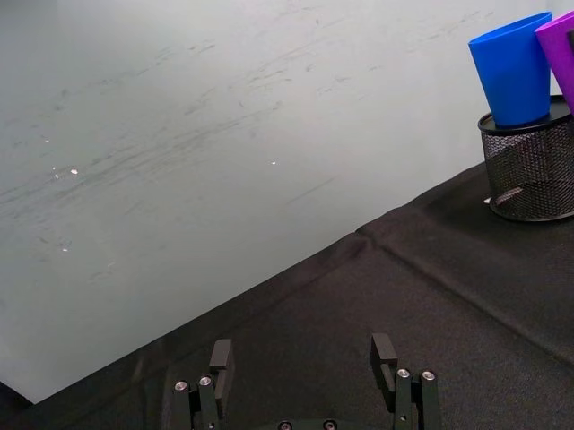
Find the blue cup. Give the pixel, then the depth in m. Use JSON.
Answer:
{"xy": [513, 67], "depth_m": 0.293}

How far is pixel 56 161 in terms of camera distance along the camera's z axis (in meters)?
0.571

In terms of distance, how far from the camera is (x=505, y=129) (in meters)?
0.314

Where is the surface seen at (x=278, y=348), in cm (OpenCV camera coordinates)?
(-0.9, 12.8, 32.2)

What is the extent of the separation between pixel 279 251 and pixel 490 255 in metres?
0.482

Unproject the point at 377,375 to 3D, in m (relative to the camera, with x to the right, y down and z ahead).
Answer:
(0.041, 0.077, 0.163)

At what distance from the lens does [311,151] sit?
2.360ft

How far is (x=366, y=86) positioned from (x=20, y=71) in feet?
1.951

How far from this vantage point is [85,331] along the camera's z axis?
0.665 meters

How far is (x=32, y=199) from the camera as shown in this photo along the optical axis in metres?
0.573

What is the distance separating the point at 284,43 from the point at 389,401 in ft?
2.067

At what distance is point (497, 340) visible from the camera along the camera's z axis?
251 millimetres

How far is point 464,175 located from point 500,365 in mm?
291

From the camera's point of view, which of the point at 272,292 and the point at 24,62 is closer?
the point at 272,292

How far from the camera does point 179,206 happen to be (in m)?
0.659

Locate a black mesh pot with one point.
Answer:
(529, 171)

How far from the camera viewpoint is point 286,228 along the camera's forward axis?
749mm

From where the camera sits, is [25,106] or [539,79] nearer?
[539,79]

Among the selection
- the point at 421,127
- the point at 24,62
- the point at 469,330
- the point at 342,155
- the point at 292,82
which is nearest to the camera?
the point at 469,330
